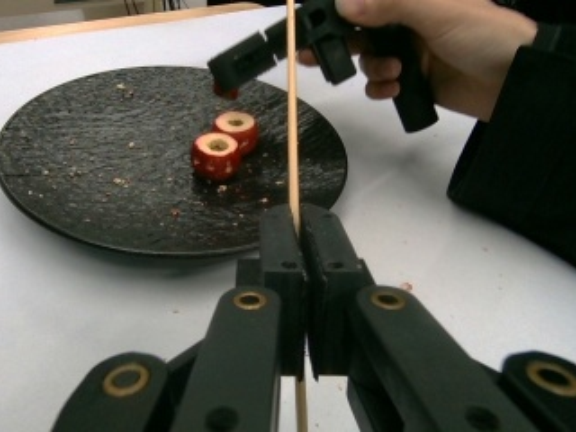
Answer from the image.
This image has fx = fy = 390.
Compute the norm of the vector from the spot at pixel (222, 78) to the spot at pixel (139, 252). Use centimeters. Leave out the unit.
11.5
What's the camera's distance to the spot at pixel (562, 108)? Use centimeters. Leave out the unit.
22.0
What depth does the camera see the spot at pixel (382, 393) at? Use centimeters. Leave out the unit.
7.1
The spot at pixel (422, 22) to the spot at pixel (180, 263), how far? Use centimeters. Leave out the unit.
18.9
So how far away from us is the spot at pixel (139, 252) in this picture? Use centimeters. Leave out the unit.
16.6
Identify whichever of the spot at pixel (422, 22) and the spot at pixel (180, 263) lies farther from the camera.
spot at pixel (422, 22)
